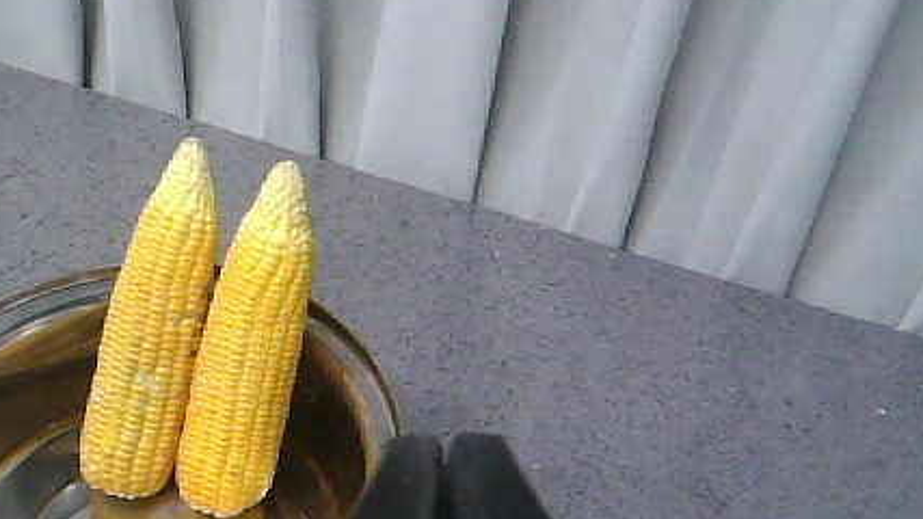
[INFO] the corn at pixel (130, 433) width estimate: 4.4 cm
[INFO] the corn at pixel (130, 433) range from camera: 52.1 cm
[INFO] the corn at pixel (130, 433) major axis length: 17.9 cm
